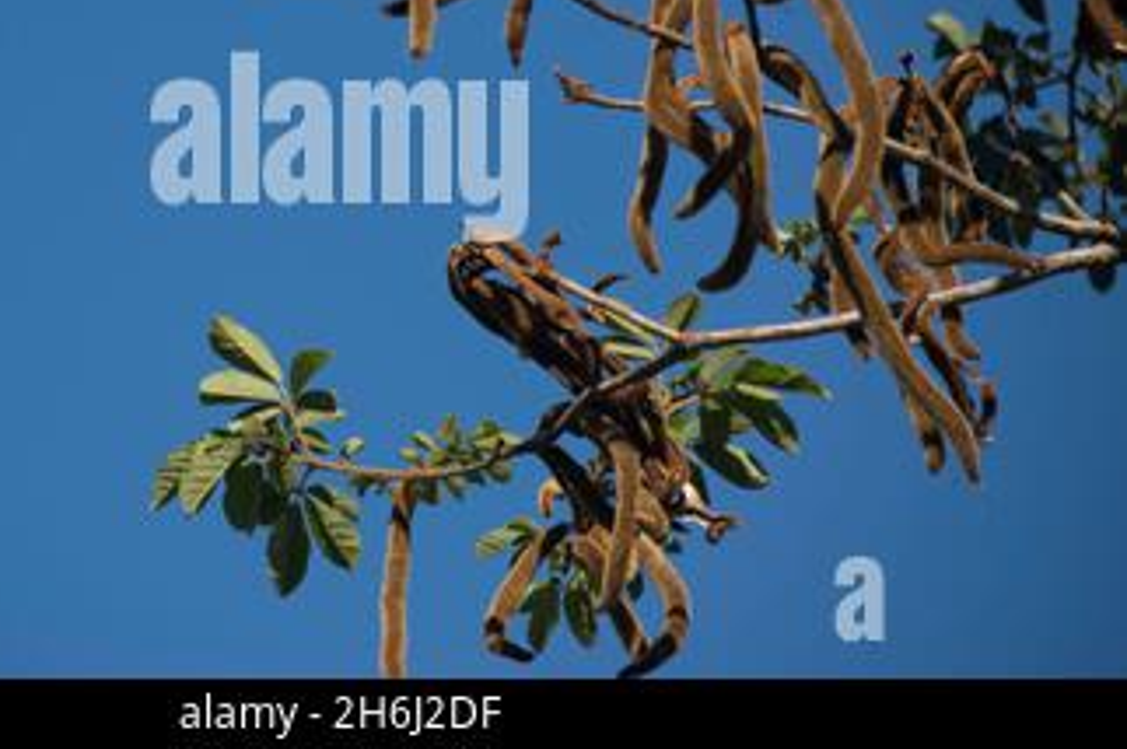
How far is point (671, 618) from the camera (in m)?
6.43
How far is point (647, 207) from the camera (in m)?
6.19
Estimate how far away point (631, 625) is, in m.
6.56
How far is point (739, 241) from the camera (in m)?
5.74
